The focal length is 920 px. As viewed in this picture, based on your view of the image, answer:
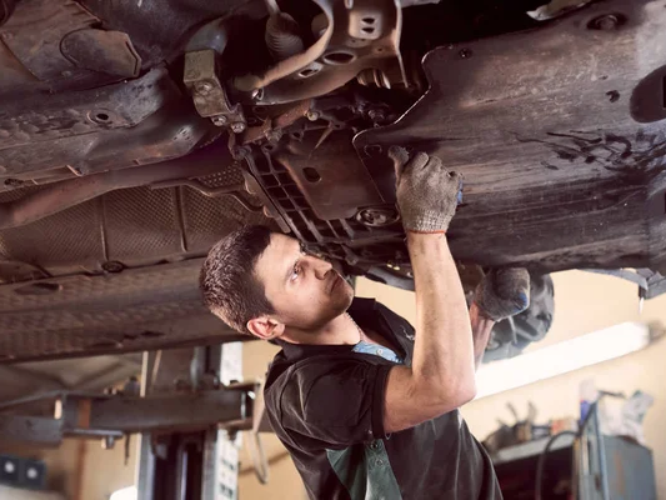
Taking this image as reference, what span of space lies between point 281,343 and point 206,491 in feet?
4.13

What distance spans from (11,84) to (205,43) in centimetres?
34

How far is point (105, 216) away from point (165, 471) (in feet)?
4.05

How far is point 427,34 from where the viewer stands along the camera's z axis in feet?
5.19

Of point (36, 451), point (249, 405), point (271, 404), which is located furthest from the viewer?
point (36, 451)

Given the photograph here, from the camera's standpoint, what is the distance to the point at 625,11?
1.33 metres

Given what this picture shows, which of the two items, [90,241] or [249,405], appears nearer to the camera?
[90,241]

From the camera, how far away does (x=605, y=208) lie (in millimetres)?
1821

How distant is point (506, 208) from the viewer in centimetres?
184

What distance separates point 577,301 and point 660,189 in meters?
2.54

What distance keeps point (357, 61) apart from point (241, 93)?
22cm

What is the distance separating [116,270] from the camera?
7.87 feet

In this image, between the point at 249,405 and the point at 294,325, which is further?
the point at 249,405

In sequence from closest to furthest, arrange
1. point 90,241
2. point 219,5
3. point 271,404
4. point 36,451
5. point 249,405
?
point 219,5 < point 271,404 < point 90,241 < point 249,405 < point 36,451

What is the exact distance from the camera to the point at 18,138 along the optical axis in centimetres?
164

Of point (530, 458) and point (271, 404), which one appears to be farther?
point (530, 458)

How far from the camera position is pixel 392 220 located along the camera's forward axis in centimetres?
190

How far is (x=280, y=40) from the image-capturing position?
1476mm

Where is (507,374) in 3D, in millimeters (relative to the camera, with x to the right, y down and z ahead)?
(798, 567, 4183)

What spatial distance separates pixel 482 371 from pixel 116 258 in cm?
230

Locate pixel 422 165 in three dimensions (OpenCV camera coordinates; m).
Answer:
(0.16, -0.15, 1.65)

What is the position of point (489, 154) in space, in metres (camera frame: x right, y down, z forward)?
(0.28, -0.17, 1.66)

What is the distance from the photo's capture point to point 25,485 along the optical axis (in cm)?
609
